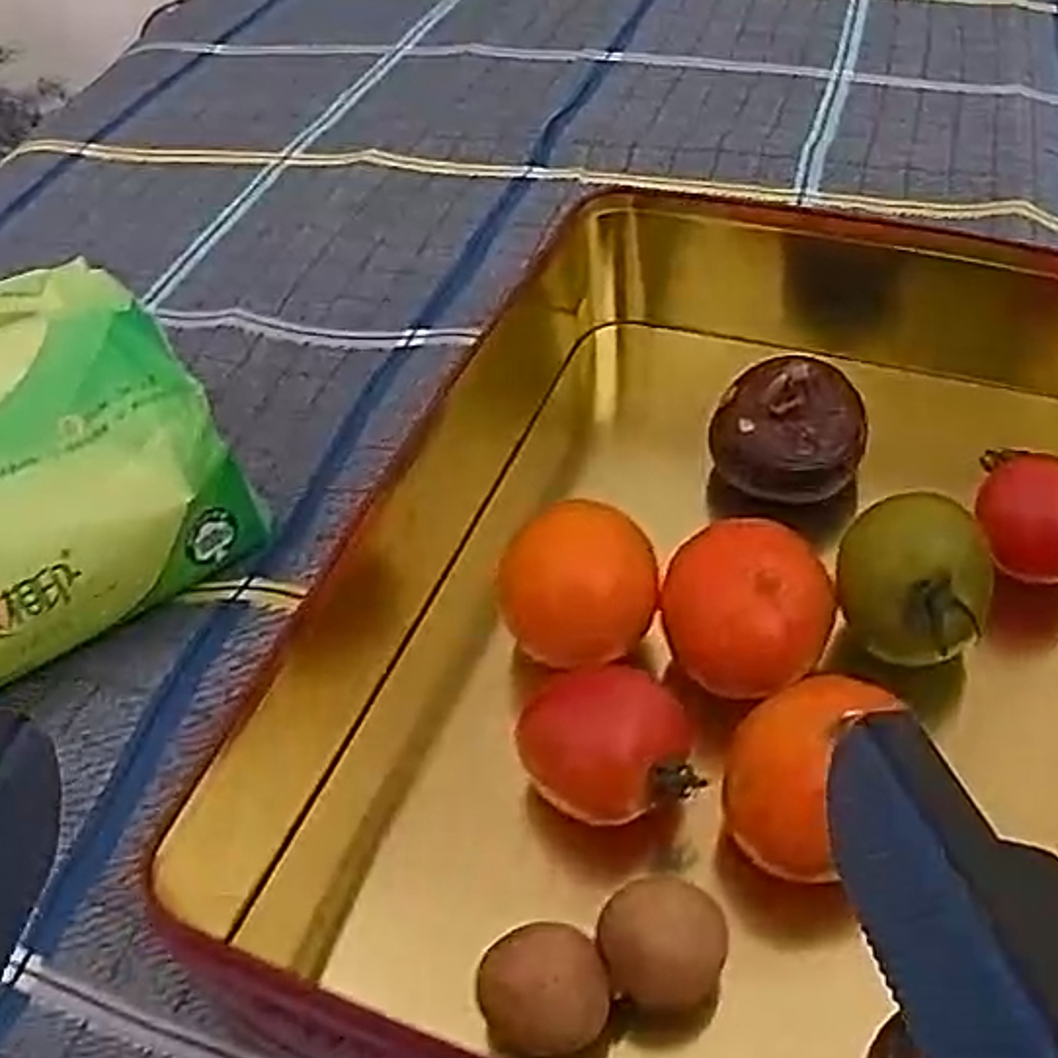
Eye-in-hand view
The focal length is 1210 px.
In image pixels, stepping by dx = x of the orange at column 746, row 592 minus x of the green fruit at column 910, row 557 moves you which way, left or right?
A) left B) right
A
On a centred gripper, which side is a bumper pad against the orange at column 746, row 592 least needed, left or right?
A) left B) right
A
Suppose the photo fades out column by column, beginning on the right. Is the green fruit at column 910, row 557 gone before the middle of the picture?
A) yes B) no
A
If the items were listed from top to bottom as they appear in the image, would the green fruit at column 910, row 557 come after the red fruit at column 606, row 740?
A) yes B) no
B
